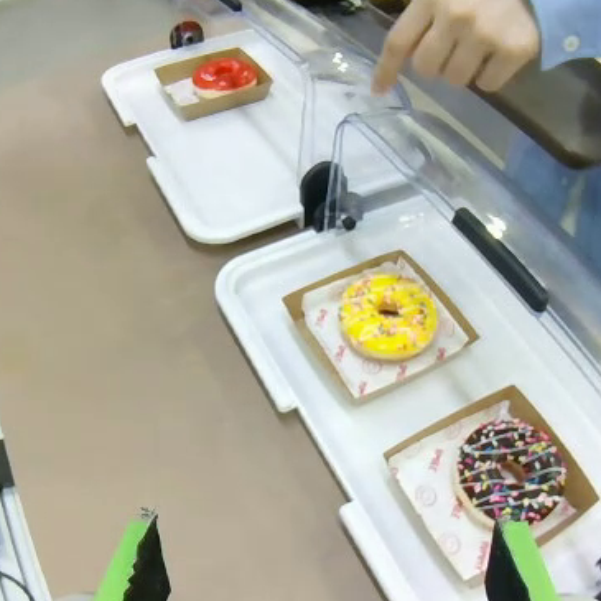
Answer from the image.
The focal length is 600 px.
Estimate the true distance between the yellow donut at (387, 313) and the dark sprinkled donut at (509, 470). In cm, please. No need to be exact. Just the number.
19

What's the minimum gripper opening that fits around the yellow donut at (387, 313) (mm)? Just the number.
91

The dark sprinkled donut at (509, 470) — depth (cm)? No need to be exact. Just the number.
45

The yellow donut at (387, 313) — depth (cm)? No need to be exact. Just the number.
55

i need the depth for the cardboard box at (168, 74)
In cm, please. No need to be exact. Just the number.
82

